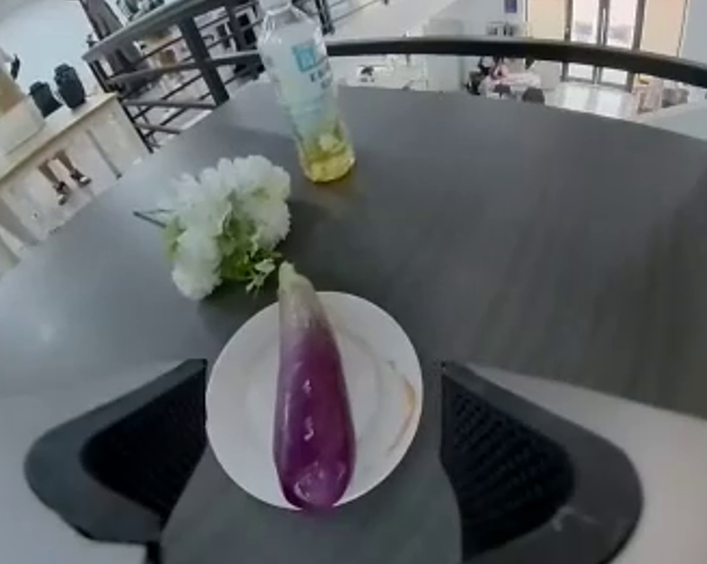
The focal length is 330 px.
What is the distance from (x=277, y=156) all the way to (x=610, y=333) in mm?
431

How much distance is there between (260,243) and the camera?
0.301m

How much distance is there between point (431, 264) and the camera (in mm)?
281

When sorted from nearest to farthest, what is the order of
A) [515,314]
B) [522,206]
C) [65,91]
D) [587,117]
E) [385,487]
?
[385,487]
[515,314]
[522,206]
[587,117]
[65,91]

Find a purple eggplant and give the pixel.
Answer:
(314, 409)

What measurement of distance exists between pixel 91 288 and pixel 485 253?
454 mm

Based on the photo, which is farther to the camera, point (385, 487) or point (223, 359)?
point (223, 359)

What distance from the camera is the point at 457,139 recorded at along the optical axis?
1.232 ft

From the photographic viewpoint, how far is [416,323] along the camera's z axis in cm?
25.3

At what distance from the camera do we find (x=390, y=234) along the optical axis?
311mm

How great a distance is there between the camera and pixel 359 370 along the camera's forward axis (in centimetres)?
23.5

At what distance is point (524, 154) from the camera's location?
0.335 metres

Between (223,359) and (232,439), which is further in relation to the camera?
(223,359)

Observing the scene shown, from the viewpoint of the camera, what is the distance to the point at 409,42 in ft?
1.718

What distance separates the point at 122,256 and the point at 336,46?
2.017ft

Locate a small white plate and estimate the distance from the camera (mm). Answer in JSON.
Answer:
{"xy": [388, 377], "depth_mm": 227}

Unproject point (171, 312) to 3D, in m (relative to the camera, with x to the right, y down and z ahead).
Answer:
(-0.182, 0.036, 0.306)

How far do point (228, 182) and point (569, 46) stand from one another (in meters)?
0.544

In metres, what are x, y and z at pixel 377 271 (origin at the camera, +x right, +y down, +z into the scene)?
(0.021, -0.009, 0.289)
